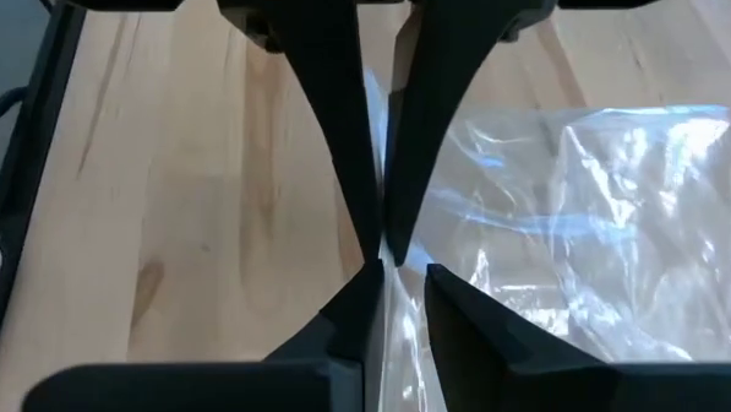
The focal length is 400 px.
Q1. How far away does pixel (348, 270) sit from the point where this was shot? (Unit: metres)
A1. 0.168 m.

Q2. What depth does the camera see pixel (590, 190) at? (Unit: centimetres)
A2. 18.2 cm.

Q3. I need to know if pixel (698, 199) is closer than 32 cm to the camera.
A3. Yep.

